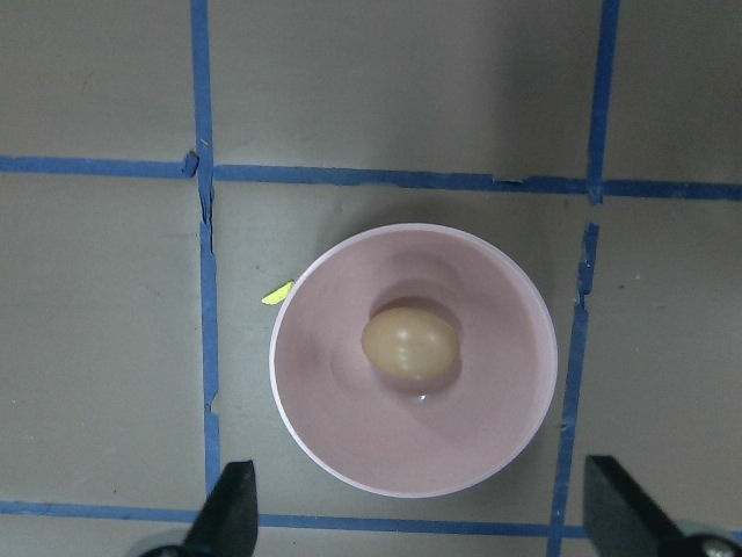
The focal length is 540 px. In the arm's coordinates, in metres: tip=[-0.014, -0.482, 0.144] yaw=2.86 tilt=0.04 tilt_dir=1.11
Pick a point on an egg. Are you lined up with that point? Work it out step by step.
Egg: pixel (413, 345)
Going straight down, the gripper lands at: (399, 343)
Offset right in the image ≈ 0.008 m
Offset up in the image ≈ -0.001 m
Image right, in the arm's axes = (cos(yaw), sin(yaw)) = (cos(2.86), sin(2.86)) = (-0.961, 0.278)
Image up, in the arm's axes = (-sin(yaw), cos(yaw)) = (-0.278, -0.961)
Move = offset right × image right + offset up × image up = 0.008 × (-0.961, 0.278) + (-0.001) × (-0.278, -0.961) = (-0.007, 0.003) m
New position = tip + move = (-0.014, -0.482) + (-0.007, 0.003) = (-0.021, -0.479) m
Length of the move = √((-0.007)² + 0.003²) = 0.008 m
Lined up (within 0.02 m)? 0.008 < 0.02, so yes
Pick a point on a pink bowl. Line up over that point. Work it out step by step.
Pink bowl: pixel (395, 441)
Going straight down, the gripper lands at: (399, 343)
Offset right in the image ≈ -0.003 m
Offset up in the image ≈ -0.062 m
Image right, in the arm's axes = (cos(yaw), sin(yaw)) = (cos(2.86), sin(2.86)) = (-0.961, 0.278)
Image up, in the arm's axes = (-sin(yaw), cos(yaw)) = (-0.278, -0.961)
Move = offset right × image right + offset up × image up = -0.003 × (-0.961, 0.278) + (-0.062) × (-0.278, -0.961) = (0.020, 0.059) m
New position = tip + move = (-0.014, -0.482) + (0.020, 0.059) = (0.006, -0.423) m
Length of the move = √(0.020² + 0.059²) = 0.062 m
Lined up before the move (within 0.02 m)? 0.062 ≥ 0.02, so no
